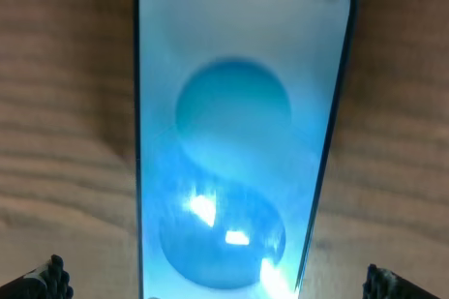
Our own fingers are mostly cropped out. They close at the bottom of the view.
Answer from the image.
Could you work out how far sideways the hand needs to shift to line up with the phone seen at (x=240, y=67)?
right 0.8 centimetres

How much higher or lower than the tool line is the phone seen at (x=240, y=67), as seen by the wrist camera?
up 5.8 centimetres

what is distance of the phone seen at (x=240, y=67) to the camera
11.0 centimetres

